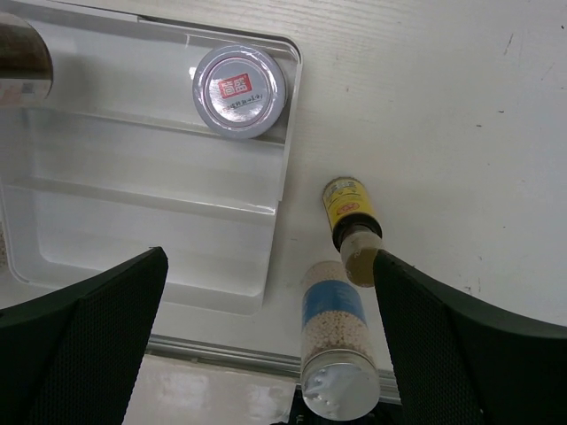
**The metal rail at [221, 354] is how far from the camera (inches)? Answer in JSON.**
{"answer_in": 17}

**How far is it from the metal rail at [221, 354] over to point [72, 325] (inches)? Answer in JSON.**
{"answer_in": 15}

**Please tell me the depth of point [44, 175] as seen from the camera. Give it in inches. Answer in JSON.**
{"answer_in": 14}

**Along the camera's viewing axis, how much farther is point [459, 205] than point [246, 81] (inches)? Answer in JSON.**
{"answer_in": 5}

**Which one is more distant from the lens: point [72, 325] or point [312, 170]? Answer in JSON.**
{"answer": "point [312, 170]"}

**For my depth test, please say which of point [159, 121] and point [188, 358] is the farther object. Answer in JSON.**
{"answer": "point [188, 358]"}

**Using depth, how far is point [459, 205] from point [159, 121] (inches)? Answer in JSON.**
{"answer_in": 12}

